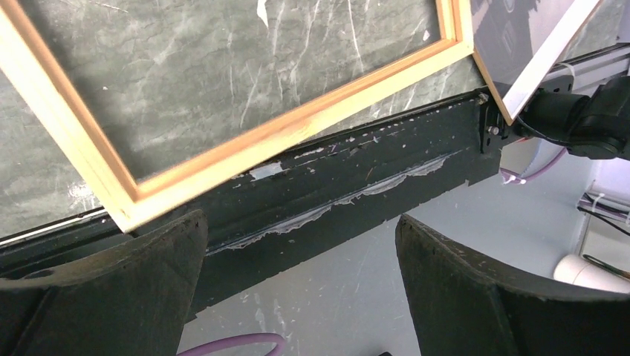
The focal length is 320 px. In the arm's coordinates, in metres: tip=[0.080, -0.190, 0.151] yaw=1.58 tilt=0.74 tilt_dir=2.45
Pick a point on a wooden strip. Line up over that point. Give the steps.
Wooden strip: at (29, 66)
Where the gripper would land: (220, 150)
Gap right in the image ≈ -0.107 m
Gap up in the image ≈ 0.065 m
Image right, in the arm's axes = (cos(yaw), sin(yaw)) = (cos(1.58), sin(1.58)) = (-0.009, 1.000)
Image up, in the arm's axes = (-sin(yaw), cos(yaw)) = (-1.000, -0.009)
Move = gap right × image right + gap up × image up = -0.107 × (-0.009, 1.000) + 0.065 × (-1.000, -0.009) = (-0.064, -0.108) m
New position = tip + move = (0.080, -0.190) + (-0.064, -0.108) = (0.016, -0.298) m
Length of the move = √((-0.064)² + (-0.108)²) = 0.126 m
Lined up before the move (within 0.02 m)? 0.126 ≥ 0.02, so no
